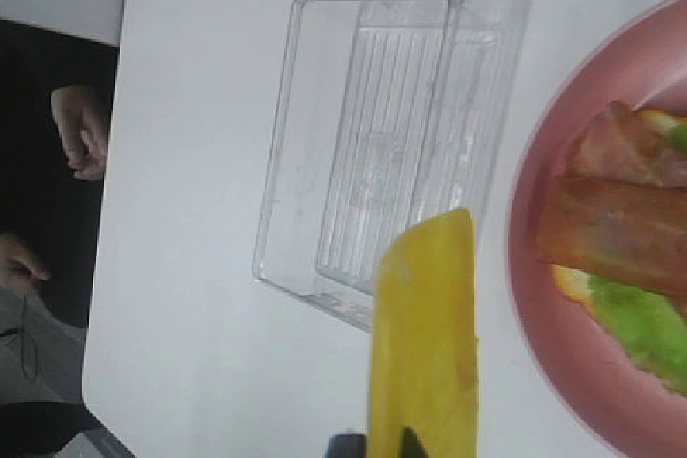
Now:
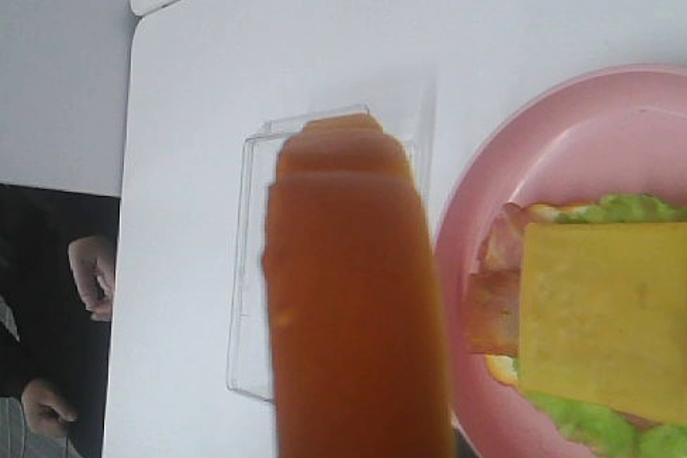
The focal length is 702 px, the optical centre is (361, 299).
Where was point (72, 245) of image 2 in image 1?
[56, 94]
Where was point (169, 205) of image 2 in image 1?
[178, 60]
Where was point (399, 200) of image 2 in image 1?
moved
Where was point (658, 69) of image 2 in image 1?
out of view
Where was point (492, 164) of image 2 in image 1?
[595, 59]
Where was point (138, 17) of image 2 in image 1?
out of view
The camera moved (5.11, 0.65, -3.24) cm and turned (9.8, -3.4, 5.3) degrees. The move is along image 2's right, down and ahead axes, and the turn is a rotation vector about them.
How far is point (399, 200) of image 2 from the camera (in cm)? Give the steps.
In image 1: it moved, so can't triangulate
Estimated depth ≈ 8.3 cm
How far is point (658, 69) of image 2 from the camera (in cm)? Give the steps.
In image 1: out of view, so can't triangulate
Estimated depth ≈ 29.4 cm
